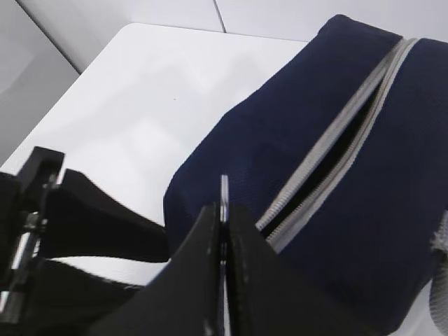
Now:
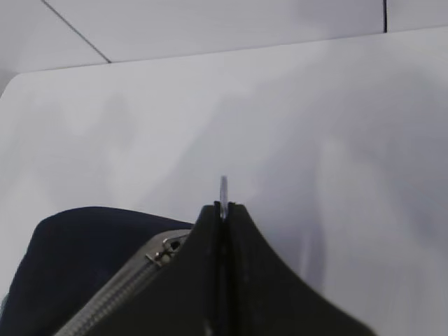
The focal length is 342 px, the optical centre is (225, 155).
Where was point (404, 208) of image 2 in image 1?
out of view
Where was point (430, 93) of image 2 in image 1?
out of view
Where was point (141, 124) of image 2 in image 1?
[252, 87]
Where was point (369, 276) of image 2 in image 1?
out of view
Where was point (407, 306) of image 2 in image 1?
out of view
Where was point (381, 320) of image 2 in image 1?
out of view
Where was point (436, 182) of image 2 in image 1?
out of view
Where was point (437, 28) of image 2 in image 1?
out of view
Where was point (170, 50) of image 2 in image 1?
[292, 32]
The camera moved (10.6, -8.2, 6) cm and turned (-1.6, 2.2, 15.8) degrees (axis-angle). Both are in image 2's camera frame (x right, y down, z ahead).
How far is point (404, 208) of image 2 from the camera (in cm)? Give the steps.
Match in image 1: out of view, so can't triangulate
Estimated depth ≈ 29.3 cm
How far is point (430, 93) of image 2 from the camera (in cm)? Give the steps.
Match in image 1: out of view, so can't triangulate
Estimated depth ≈ 32.4 cm
